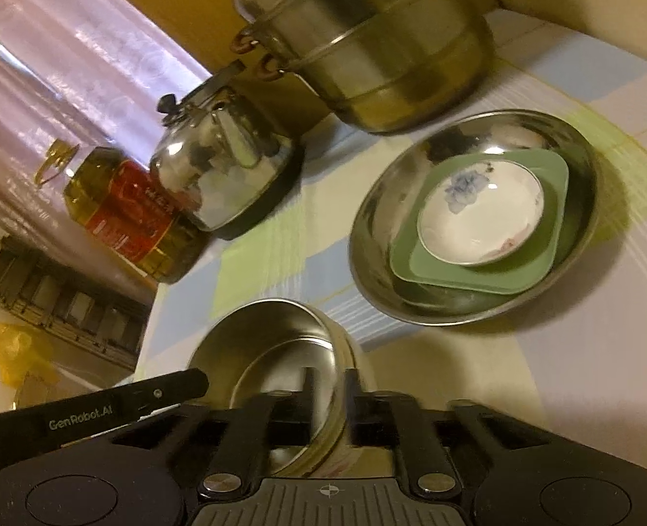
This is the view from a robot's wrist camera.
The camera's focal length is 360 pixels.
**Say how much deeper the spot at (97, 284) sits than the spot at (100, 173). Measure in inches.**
62.5

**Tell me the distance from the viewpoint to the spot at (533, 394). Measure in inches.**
7.0

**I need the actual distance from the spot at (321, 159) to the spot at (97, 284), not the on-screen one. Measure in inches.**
86.3

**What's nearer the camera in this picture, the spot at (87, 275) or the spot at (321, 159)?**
spot at (321, 159)

